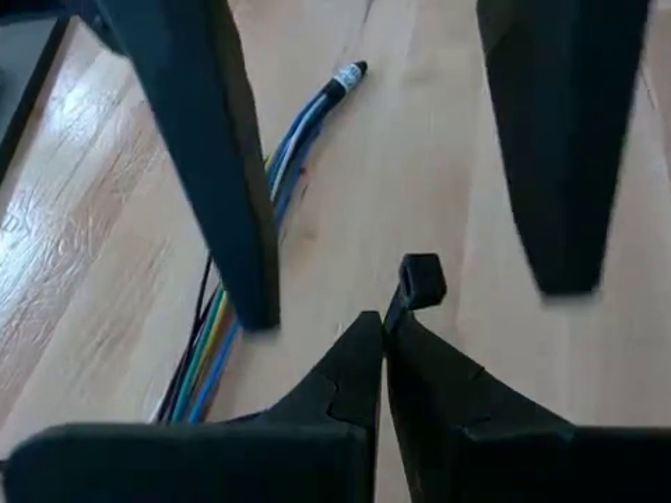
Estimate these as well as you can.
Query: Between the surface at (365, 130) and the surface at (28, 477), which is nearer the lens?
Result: Looks like the surface at (28, 477).
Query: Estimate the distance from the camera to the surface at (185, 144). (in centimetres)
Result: About 6.2 centimeters from the camera.
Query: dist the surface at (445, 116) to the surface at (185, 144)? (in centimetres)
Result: About 21.1 centimeters, straight-line.
